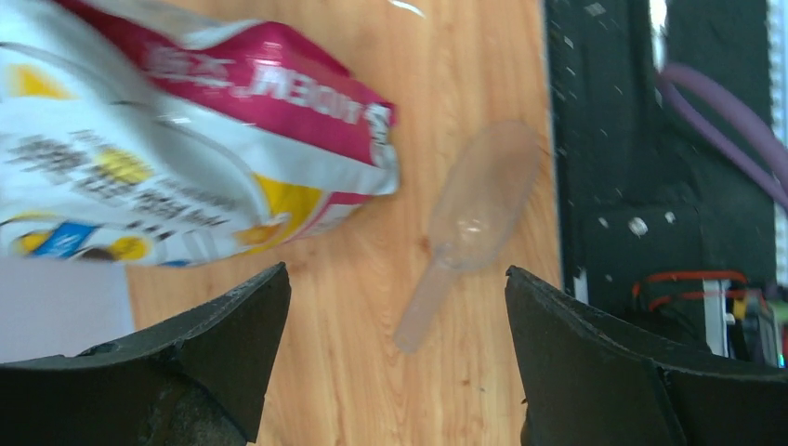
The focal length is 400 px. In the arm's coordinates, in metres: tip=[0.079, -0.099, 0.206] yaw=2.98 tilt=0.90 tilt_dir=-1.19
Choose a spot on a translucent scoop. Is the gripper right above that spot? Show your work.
Translucent scoop: pixel (477, 211)
Going straight down, the gripper lands at: (534, 219)
Error right in the image ≈ -0.047 m
Error up in the image ≈ 0.002 m
Image right, in the arm's axes = (cos(yaw), sin(yaw)) = (cos(2.98), sin(2.98)) = (-0.987, 0.161)
Image up, in the arm's axes = (-sin(yaw), cos(yaw)) = (-0.161, -0.987)
Move = error right × image right + error up × image up = -0.047 × (-0.987, 0.161) + 0.002 × (-0.161, -0.987) = (0.046, -0.010) m
Goal = tip + move = (0.079, -0.099) + (0.046, -0.010) = (0.125, -0.109) m
Length of the move = √(0.046² + (-0.010)²) = 0.047 m
Lined up (within 0.02 m)? 0.047 ≥ 0.02, so no
